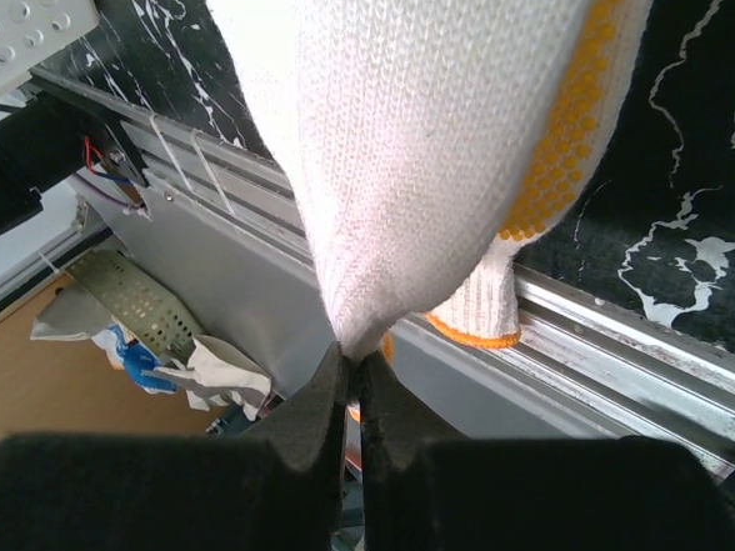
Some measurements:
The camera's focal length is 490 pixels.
What depth would a depth sensor at the camera report for the surface at (x=449, y=188)?
A) 35.4 cm B) 10.0 cm C) 18.8 cm
B)
Which one is less deep in the scene, the surface at (x=95, y=59) or the surface at (x=333, y=396)?
A) the surface at (x=333, y=396) B) the surface at (x=95, y=59)
A)
Find the distance between the surface at (x=95, y=59) and the surface at (x=464, y=81).
A) 31.0 cm B) 46.0 cm
A)
I'd like to know which is nearer the camera: the surface at (x=464, y=81) or the surface at (x=555, y=346).
A) the surface at (x=555, y=346) B) the surface at (x=464, y=81)
B)
Can you tell how far the surface at (x=9, y=299) is from the camera?
A) 51.4 cm B) 101.0 cm C) 72.0 cm
C)
Give me the range from the camera to the surface at (x=209, y=274).
A) 51.2 cm B) 97.5 cm
A)
